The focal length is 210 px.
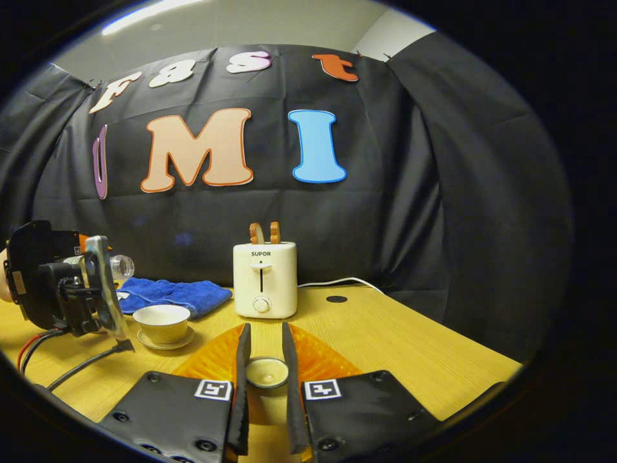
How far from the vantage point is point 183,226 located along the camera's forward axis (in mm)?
552

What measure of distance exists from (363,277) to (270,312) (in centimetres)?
37.5

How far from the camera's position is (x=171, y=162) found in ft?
1.690

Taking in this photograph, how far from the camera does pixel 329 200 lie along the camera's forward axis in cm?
61.1

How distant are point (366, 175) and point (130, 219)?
2.666 ft

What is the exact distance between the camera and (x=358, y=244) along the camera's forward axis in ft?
2.056

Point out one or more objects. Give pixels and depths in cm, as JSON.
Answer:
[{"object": "teacup lid", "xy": [267, 372], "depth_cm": 9.4}]

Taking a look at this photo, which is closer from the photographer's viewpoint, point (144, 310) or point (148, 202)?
point (144, 310)

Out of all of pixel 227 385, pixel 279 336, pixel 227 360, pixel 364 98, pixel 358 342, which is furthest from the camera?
pixel 364 98

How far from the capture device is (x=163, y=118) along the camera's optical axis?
49.3 centimetres

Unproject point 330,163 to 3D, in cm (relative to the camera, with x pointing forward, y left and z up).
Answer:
(60.9, -7.6, 24.1)

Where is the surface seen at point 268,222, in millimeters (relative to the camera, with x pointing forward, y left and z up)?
(598, 116, 32)

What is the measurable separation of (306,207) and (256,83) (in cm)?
57.8

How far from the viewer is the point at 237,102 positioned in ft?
1.820

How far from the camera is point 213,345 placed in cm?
9.4

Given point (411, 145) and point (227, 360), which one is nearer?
point (227, 360)

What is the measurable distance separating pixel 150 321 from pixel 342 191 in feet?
1.956

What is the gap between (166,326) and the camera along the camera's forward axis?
193mm
